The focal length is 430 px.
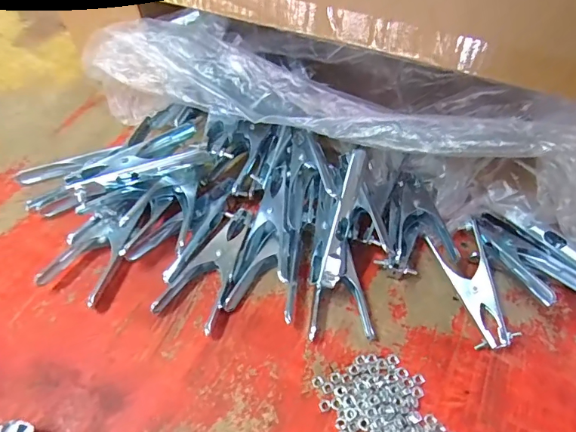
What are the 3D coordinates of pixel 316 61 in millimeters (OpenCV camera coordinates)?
(34, -177, 498)

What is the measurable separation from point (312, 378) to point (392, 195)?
215 mm

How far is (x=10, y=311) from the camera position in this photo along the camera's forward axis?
434 mm

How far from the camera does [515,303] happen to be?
16.75 inches

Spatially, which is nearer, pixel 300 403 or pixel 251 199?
pixel 300 403

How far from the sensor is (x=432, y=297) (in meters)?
0.432

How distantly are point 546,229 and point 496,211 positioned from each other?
0.051 meters

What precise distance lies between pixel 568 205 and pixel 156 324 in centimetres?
39.9

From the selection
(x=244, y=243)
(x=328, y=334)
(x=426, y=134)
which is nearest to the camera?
(x=426, y=134)

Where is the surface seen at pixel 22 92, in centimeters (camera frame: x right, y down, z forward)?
(-34.3, -16.0, 60.9)

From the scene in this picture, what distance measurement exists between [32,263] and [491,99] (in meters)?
0.480

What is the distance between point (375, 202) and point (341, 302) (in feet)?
0.363

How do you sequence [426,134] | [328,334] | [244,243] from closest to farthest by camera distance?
[426,134]
[328,334]
[244,243]

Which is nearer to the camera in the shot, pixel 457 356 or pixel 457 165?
pixel 457 356

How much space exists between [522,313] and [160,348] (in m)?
0.357

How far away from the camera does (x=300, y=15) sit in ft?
1.225

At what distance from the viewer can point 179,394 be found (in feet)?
1.253

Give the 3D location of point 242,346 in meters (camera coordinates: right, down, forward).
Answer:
(-0.041, 0.121, 0.404)

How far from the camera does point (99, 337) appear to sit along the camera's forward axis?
0.413 meters

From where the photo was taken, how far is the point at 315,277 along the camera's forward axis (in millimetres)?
407

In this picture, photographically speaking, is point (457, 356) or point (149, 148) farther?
point (149, 148)

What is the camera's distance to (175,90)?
0.472 meters

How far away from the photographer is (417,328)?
408 millimetres
